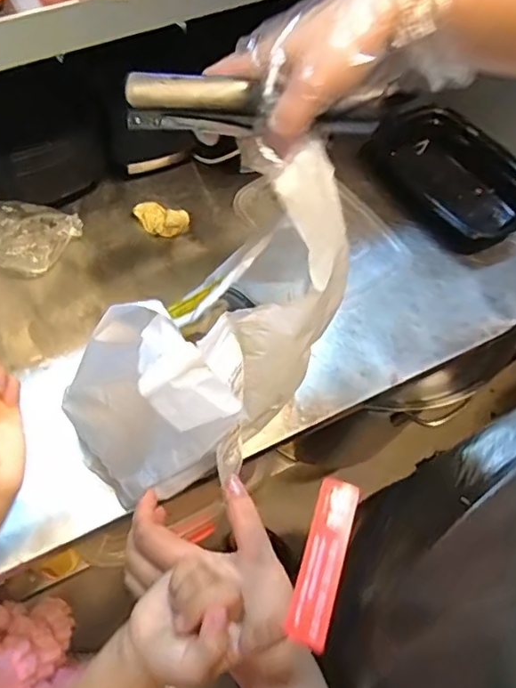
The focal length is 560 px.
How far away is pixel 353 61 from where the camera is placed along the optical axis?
31.8 cm

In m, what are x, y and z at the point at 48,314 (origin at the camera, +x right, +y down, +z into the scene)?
(-0.228, -0.033, 0.580)

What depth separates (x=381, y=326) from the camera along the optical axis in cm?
64.5

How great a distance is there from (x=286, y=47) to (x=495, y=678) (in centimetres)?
32.7

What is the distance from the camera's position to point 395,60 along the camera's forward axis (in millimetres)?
346

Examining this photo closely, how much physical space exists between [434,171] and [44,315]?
0.53 metres

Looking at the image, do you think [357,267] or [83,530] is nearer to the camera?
[83,530]

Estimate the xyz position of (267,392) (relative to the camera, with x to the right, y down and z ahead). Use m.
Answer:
(0.005, 0.039, 0.475)

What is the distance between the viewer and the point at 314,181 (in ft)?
1.27

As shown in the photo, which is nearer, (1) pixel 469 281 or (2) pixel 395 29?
(2) pixel 395 29

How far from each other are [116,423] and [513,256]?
20.81 inches

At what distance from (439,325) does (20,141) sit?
0.51 meters

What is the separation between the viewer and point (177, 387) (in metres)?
0.30

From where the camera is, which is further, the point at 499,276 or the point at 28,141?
the point at 499,276

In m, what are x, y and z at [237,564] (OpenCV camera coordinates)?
(-0.016, 0.137, 0.365)

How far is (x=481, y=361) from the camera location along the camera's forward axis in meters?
0.83

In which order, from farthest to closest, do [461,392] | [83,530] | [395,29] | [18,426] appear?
[461,392] → [83,530] → [18,426] → [395,29]

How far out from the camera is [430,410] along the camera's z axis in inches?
34.60

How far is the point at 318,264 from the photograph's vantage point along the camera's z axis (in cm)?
41.2

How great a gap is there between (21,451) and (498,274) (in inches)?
22.56

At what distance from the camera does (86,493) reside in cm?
52.1

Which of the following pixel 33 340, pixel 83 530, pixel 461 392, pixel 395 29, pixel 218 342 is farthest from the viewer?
pixel 461 392

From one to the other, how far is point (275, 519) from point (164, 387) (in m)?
0.99
